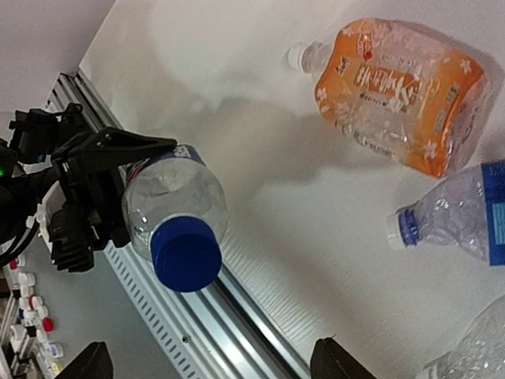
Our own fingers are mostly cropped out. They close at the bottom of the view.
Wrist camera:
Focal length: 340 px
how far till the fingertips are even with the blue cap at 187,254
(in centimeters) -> ~5 centimeters.
